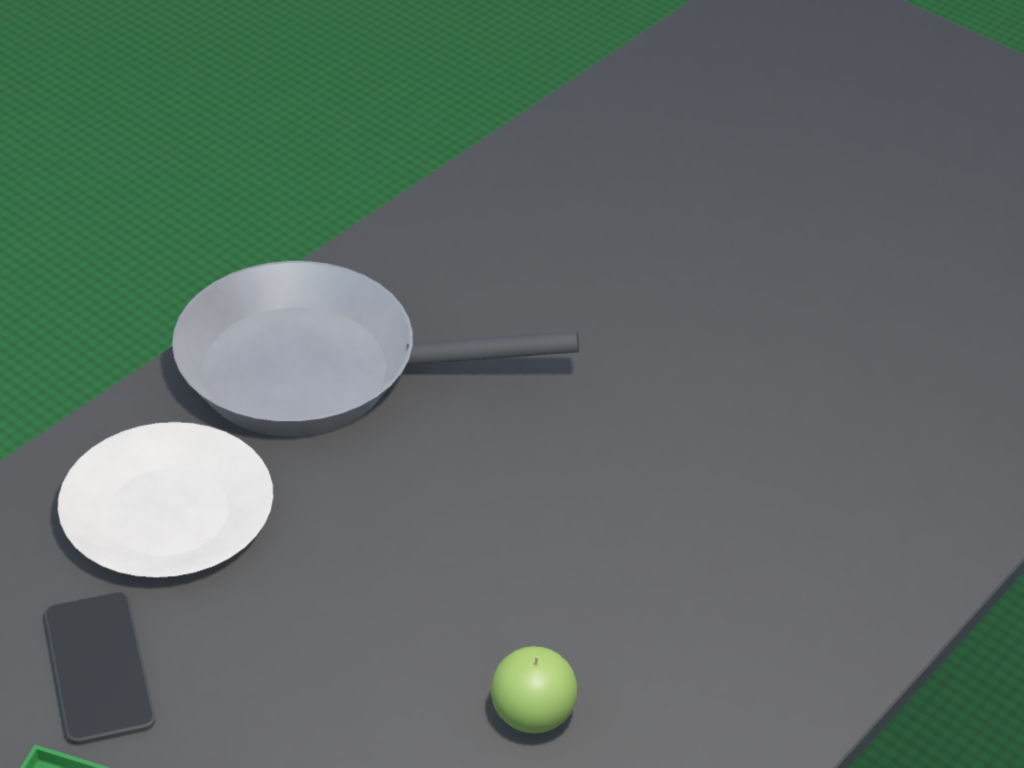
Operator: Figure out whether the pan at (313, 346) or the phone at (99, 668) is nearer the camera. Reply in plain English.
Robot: It looks like the phone is nearer.
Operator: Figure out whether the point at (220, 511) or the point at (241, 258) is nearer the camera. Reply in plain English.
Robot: It looks like the point at (220, 511) is nearer.
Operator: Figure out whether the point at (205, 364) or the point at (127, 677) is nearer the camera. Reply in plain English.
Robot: It looks like the point at (127, 677) is nearer.
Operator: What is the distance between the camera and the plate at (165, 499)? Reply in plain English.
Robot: Maybe 1.93 m.
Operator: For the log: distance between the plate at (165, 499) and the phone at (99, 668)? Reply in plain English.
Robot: That's roughly 0.21 m.
